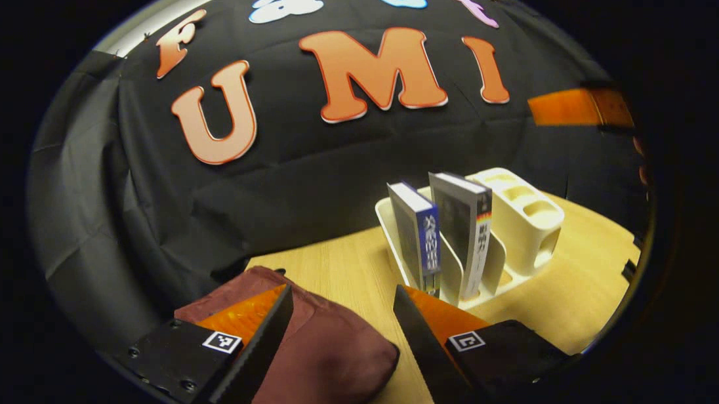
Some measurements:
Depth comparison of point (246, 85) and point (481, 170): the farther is point (481, 170).
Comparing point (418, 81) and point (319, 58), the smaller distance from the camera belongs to point (319, 58).
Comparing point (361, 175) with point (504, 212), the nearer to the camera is point (504, 212).
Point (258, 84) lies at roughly forty-two centimetres from the camera.
